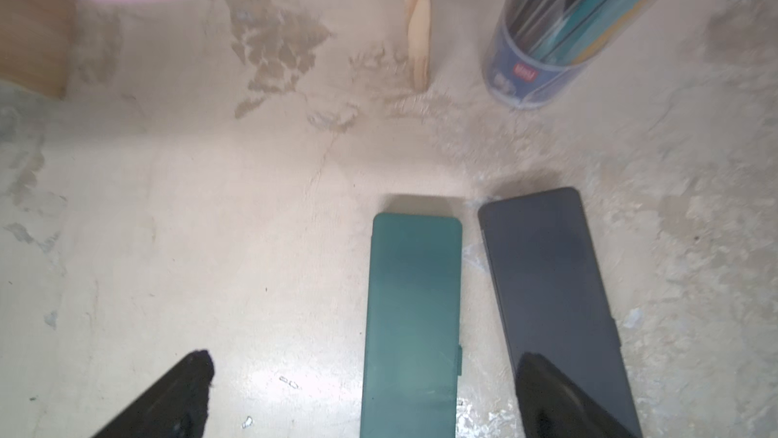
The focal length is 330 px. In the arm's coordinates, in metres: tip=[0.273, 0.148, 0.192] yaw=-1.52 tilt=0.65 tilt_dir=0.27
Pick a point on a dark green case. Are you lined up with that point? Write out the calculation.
Dark green case: pixel (413, 316)
Where the gripper would land, going straight down: (398, 297)
Gap right in the image: about 0.010 m
Gap up in the image: about -0.013 m
Image right, in the arm's axes = (cos(yaw), sin(yaw)) = (cos(-1.52), sin(-1.52)) = (0.051, -0.999)
Image up, in the arm's axes = (-sin(yaw), cos(yaw)) = (0.999, 0.051)
Move = gap right * image right + gap up * image up = 0.010 * (0.051, -0.999) + (-0.013) * (0.999, 0.051) = (-0.012, -0.011) m
Goal = tip + move = (0.273, 0.148) + (-0.012, -0.011) = (0.261, 0.137) m
Distance to move = sqrt((-0.012)^2 + (-0.011)^2) = 0.016 m
Lined up (within 0.02 m)? 0.016 < 0.02, so yes
